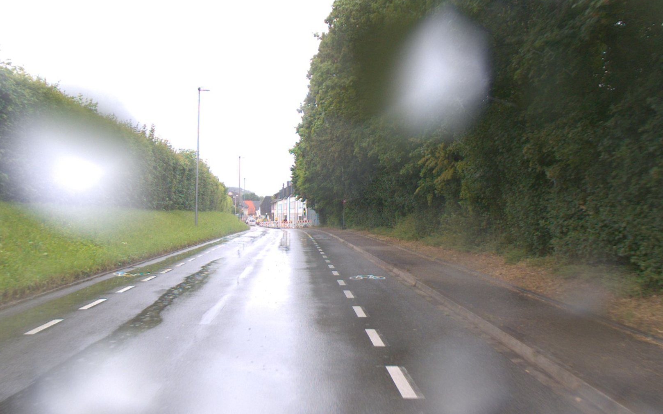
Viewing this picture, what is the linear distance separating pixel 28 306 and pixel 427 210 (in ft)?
59.3

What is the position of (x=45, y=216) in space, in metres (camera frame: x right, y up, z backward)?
(-7.47, -0.24, -17.08)

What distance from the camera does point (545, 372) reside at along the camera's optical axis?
6317 millimetres

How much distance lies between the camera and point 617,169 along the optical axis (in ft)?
34.5

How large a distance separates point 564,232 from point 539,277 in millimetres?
938

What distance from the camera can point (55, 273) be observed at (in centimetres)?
1259

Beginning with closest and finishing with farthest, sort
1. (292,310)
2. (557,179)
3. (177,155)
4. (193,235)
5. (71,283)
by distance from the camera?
(292,310)
(557,179)
(71,283)
(193,235)
(177,155)

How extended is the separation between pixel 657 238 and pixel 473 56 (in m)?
6.02

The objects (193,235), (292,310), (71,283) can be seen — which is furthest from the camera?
(193,235)

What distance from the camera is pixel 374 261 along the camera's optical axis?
64.3ft

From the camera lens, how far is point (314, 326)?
8.48 meters

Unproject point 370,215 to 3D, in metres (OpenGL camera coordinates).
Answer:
(2.27, -0.49, -39.14)

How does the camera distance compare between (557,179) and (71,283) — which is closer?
(557,179)

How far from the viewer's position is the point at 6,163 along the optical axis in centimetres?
1733

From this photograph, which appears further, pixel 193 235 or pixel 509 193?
pixel 193 235

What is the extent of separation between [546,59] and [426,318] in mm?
4753

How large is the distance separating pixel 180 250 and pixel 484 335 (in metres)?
18.7

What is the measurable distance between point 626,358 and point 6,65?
16.2 m

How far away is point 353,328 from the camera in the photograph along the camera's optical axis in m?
8.47

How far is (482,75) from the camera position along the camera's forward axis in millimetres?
13892

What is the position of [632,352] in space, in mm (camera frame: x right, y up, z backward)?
(3019, -1398, -6732)

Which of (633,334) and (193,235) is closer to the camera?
(633,334)

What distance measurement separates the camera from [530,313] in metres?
9.09
